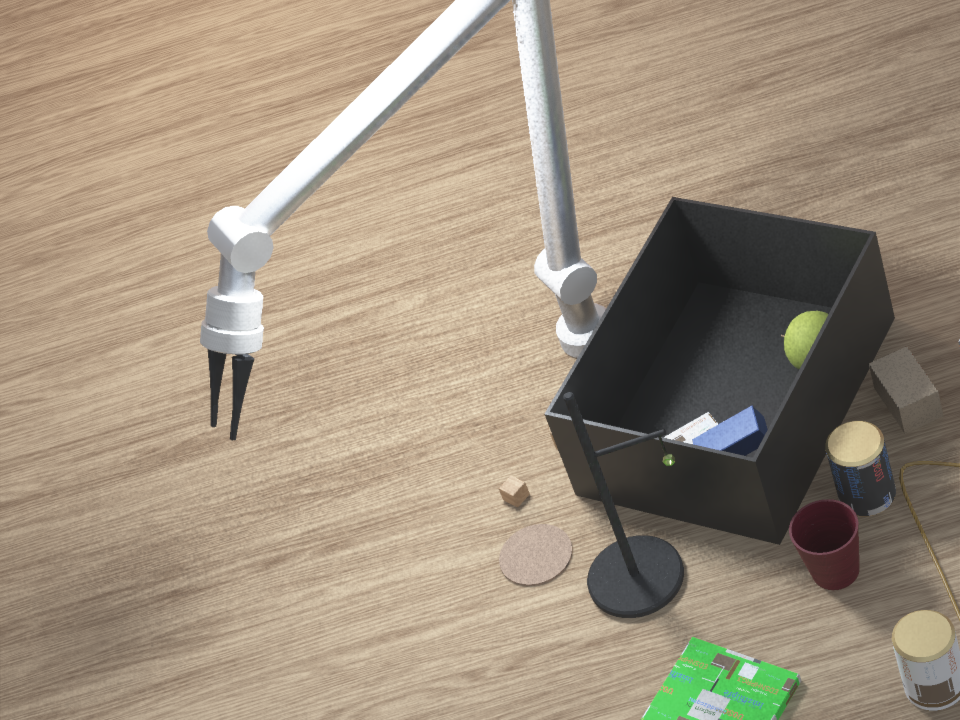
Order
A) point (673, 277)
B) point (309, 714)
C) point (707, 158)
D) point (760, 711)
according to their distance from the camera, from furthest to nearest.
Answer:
point (707, 158) → point (673, 277) → point (309, 714) → point (760, 711)

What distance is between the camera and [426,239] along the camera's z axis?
3780mm

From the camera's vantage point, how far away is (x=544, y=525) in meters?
3.343

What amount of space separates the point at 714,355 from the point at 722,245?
152 millimetres

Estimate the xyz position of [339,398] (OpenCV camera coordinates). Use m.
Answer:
(-0.201, 0.055, 3.607)

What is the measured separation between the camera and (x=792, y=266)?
3.436m

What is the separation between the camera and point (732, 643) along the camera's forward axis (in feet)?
10.302

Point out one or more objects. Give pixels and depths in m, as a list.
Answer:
- box (906,390): 3.267 m
- coaster (535,555): 3.313 m

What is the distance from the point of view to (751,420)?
128.07 inches

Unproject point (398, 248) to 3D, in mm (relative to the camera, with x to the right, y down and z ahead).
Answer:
(-122, -167, 3783)

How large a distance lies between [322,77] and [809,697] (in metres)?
1.510

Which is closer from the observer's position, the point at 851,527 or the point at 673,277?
the point at 851,527

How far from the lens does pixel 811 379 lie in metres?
3.209

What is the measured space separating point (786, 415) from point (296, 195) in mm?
674

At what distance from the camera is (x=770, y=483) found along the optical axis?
3.156 metres

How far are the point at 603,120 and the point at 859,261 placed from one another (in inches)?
27.20

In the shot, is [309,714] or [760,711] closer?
[760,711]

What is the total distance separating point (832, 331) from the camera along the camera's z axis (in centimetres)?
324.0
